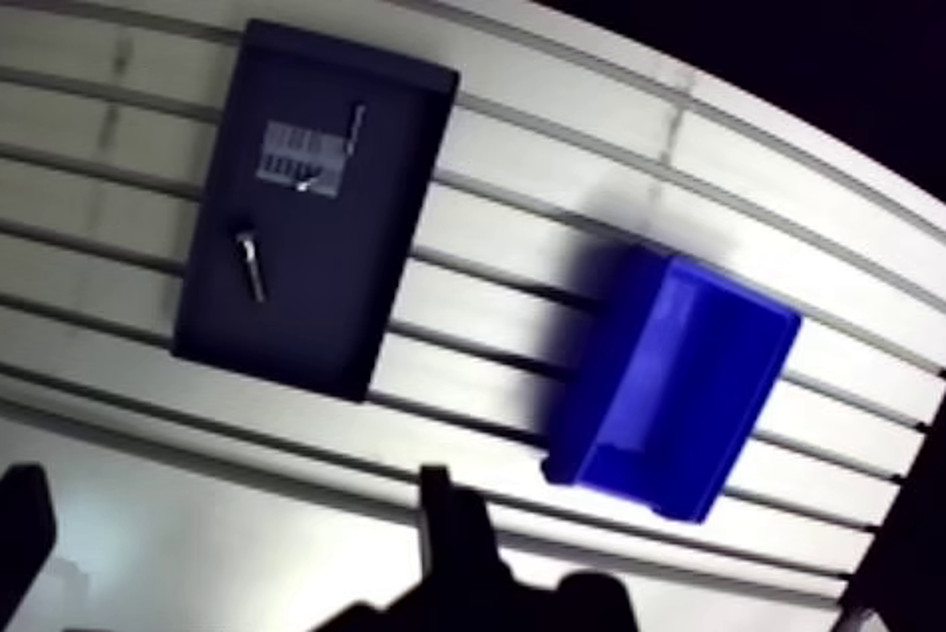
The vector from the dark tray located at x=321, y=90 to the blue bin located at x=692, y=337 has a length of 29.3cm.
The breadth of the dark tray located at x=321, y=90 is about 12.7cm.
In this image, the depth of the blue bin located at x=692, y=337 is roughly 48.9cm.
